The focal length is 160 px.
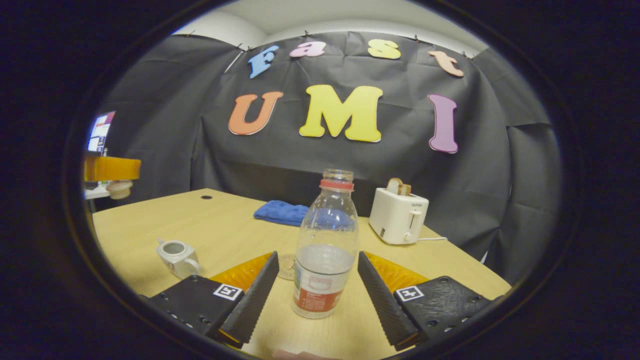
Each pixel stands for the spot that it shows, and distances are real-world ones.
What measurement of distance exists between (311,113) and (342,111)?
5.91 inches

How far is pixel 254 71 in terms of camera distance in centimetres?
84.0

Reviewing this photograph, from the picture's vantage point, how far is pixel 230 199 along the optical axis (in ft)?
2.220

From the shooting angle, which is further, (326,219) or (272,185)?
(272,185)

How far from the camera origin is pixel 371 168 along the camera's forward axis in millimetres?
629

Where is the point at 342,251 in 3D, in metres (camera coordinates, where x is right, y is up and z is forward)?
(0.019, -0.068, 0.130)

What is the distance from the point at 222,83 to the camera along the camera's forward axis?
0.891 meters

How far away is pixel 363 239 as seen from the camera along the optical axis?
1.507 feet

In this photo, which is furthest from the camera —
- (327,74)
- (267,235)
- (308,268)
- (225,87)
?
(225,87)

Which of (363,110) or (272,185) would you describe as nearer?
(363,110)

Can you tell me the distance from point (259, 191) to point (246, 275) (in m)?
0.748

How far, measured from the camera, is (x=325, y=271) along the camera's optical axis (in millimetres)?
126

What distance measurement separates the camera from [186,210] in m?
0.435

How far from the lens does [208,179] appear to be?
2.980 ft

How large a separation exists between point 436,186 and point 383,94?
518mm

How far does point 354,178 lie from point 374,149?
0.526ft

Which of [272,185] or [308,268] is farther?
[272,185]

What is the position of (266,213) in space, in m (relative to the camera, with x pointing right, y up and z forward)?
(-0.180, -0.112, 0.501)

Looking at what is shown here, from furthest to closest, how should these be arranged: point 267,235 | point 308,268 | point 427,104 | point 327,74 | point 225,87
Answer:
point 225,87 → point 327,74 → point 427,104 → point 267,235 → point 308,268

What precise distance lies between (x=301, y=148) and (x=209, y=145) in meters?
0.711

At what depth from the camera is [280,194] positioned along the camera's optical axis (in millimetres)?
759

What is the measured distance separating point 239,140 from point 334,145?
1.842ft

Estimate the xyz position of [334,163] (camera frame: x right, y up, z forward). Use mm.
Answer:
(57, 99, 674)
